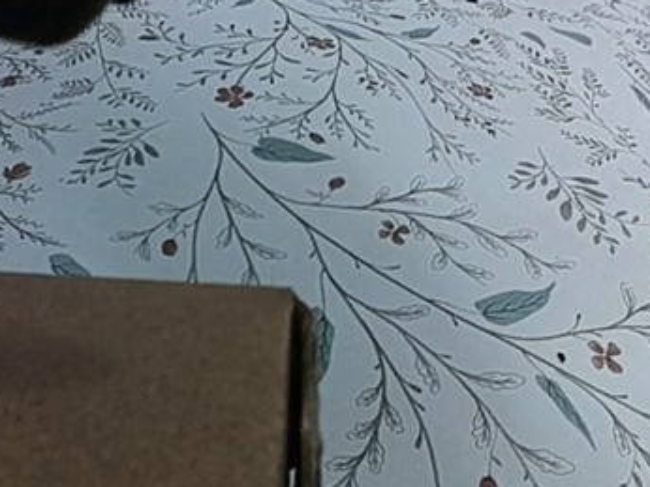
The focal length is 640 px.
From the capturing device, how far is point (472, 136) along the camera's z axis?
0.941ft

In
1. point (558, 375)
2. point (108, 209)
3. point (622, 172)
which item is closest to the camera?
point (558, 375)

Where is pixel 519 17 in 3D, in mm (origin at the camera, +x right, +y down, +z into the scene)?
(134, -154, 409)

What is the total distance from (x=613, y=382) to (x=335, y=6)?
0.29m

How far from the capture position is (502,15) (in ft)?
1.33

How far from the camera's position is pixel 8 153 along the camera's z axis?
24.6 centimetres

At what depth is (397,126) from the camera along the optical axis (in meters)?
0.29

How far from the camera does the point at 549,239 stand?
0.788 ft

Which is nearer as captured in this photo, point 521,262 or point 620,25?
point 521,262

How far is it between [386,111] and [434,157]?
3.8 centimetres

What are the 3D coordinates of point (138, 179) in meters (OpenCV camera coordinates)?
(-0.072, -0.025, 0.241)

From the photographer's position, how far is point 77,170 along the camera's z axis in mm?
242

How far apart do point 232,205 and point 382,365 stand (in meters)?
0.09

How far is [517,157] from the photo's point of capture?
0.28m

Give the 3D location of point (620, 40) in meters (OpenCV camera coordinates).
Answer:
(0.212, -0.145, 0.410)

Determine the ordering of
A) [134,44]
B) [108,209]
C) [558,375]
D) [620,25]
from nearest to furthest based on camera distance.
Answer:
[558,375]
[108,209]
[134,44]
[620,25]

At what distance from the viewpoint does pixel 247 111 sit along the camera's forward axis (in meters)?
0.28

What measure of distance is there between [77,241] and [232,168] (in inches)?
2.69

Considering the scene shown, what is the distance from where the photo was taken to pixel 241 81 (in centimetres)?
30.2

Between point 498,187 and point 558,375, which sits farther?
point 498,187

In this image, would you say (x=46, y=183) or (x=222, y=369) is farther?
(x=46, y=183)

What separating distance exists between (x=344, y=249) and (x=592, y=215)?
0.366 feet

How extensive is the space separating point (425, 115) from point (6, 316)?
257mm
